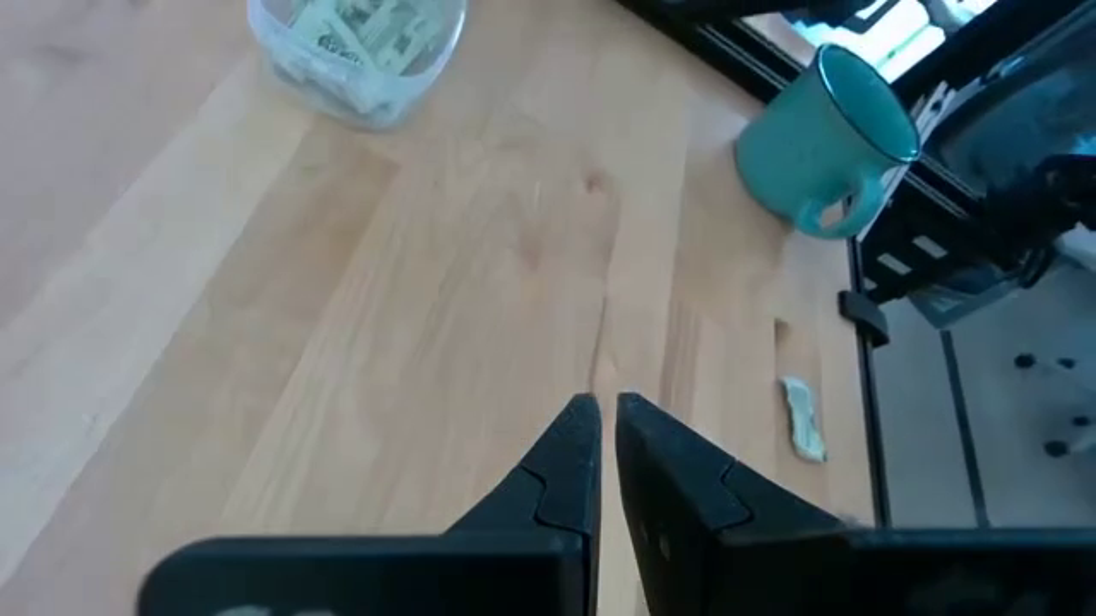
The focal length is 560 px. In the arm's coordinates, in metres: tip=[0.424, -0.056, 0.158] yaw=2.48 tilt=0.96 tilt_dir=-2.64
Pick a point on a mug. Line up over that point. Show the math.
Mug: pixel (831, 136)
Going straight down, the gripper lands at: (391, 520)
Error right in the picture ≈ 0.254 m
Error up in the picture ≈ 0.266 m
Picture right, in the arm's axes = (cos(yaw), sin(yaw)) = (cos(2.48), sin(2.48)) = (-0.789, 0.614)
Picture up, in the arm's axes = (-sin(yaw), cos(yaw)) = (-0.614, -0.789)
Move = error right × picture right + error up × picture up = 0.254 × (-0.789, 0.614) + 0.266 × (-0.614, -0.789) = (-0.364, -0.054) m
Goal = tip + move = (0.424, -0.056) + (-0.364, -0.054) = (0.060, -0.110) m
Length of the move = √((-0.364)² + (-0.054)²) = 0.368 m
Lined up before moving (within 0.02 m)? 0.368 ≥ 0.02, so no
